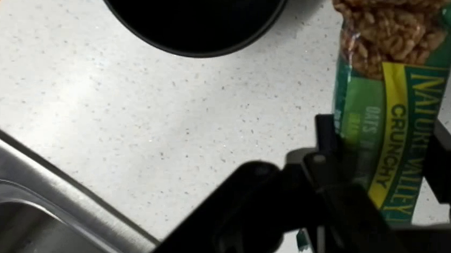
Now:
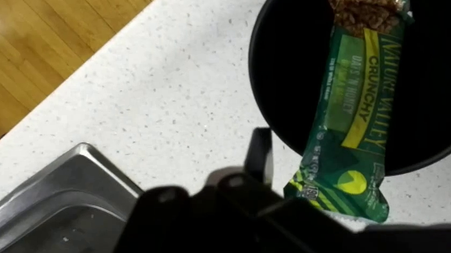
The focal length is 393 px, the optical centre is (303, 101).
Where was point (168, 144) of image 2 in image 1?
[69, 105]
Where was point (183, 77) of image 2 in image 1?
[67, 31]
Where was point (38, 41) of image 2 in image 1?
out of view
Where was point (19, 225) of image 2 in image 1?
out of view
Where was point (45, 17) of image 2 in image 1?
out of view
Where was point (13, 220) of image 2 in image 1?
out of view
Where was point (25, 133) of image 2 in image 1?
out of view
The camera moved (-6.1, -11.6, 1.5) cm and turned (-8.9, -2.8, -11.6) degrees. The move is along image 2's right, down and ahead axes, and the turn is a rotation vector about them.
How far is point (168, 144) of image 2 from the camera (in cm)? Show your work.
In image 1: (69, 105)
Lens distortion: small
Without the rotation = (69, 105) rotated by (8.9, 2.8, 11.6) degrees = (100, 0)
Disparity in y = 0 − 144 = -144 px
Pixels from centre = 0 − 101 = -101 px
Depth = (focal length × move down − pixels from centre × move ahead) / disparity = (393 × (-11.6) − (-101) × 1.5) / (-144) = (-4558.8 − (-151.5)) / (-144) = -4407.3 / (-144) = 30.6 cm
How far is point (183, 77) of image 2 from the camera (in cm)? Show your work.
In image 1: (67, 31)
Lens distortion: small
Without the rotation = (67, 31) rotated by (8.9, 2.8, 11.6) degrees = (107, -77)
Disparity in y = -77 − 77 = -154 px
Pixels from centre = -77 − 101 = -178 px
Depth = (focal length × move down − pixels from centre × move ahead) / disparity = (393 × (-11.6) − (-178) × 1.5) / (-154) = (-4558.8 − (-267)) / (-154) = -4291.8 / (-154) = 27.9 cm
